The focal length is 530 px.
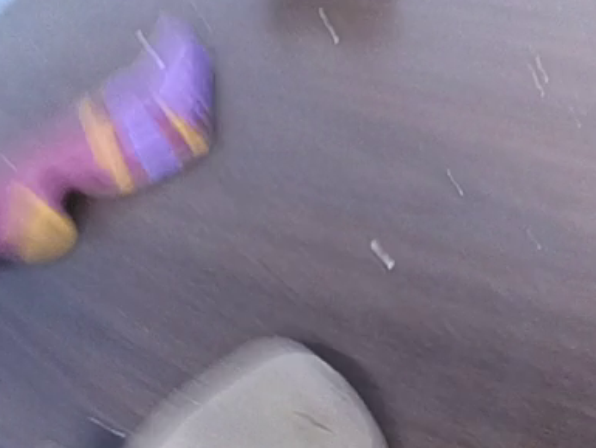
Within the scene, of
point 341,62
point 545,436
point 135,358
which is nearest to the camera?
point 545,436

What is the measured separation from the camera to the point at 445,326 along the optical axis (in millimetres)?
225

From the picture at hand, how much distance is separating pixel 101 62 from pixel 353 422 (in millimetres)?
356

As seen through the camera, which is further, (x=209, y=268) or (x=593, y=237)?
(x=209, y=268)

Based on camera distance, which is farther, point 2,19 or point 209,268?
point 2,19

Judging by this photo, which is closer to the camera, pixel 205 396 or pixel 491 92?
pixel 205 396

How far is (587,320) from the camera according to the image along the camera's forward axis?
207 millimetres

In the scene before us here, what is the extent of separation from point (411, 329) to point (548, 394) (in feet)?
0.224

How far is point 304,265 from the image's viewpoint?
0.854 ft

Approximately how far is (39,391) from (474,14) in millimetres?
364

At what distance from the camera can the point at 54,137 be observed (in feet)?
1.239

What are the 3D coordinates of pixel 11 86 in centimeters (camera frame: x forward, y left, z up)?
(44.8, 27.8, 13.5)

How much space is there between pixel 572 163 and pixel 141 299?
243 mm

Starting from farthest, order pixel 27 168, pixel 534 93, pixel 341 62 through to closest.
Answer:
pixel 27 168 > pixel 341 62 > pixel 534 93

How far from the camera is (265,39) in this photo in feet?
1.208

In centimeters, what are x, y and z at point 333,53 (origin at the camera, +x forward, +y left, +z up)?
(34.0, -2.2, 11.4)

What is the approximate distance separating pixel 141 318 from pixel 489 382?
0.584ft

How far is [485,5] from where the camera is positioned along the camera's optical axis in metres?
0.335

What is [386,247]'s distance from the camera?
25.3 cm

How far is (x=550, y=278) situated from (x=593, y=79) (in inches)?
5.61

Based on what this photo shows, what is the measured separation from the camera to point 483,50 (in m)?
0.311

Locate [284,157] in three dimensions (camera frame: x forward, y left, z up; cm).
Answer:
(30.2, 0.8, 3.8)

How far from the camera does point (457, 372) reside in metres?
0.212
